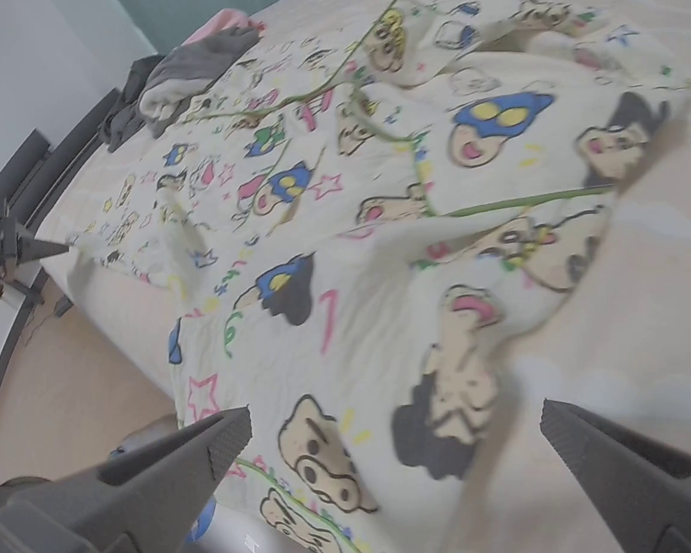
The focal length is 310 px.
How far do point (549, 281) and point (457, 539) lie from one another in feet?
0.31

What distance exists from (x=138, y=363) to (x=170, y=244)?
9.4 centimetres

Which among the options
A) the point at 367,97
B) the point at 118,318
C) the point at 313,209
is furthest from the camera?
the point at 118,318

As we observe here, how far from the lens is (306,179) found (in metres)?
0.20

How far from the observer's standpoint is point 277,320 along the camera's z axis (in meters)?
0.13

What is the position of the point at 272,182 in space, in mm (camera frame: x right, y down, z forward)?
(-53, -66, 213)

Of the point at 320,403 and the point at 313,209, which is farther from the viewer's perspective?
the point at 313,209

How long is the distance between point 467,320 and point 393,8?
237 millimetres

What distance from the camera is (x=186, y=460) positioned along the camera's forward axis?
2.49 inches

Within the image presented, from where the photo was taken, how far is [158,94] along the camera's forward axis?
1.546ft

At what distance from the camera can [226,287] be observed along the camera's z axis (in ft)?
0.56

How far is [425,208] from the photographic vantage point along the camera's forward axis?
13.4cm

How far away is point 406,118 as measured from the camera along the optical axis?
16.9 cm

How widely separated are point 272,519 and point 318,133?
23.6 cm

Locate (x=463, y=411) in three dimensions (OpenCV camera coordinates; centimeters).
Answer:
(3.6, 4.3, 8.8)

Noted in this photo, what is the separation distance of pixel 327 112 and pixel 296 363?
184 millimetres

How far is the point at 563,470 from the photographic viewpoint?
7.5cm

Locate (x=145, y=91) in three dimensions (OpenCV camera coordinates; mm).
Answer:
(-380, -330, 466)

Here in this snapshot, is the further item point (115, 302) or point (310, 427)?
point (115, 302)

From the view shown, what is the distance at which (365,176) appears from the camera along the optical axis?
165mm

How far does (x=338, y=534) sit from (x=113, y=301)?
27.1 centimetres

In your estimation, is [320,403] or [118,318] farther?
[118,318]

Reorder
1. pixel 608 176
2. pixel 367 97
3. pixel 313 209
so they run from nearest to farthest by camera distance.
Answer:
pixel 608 176
pixel 313 209
pixel 367 97
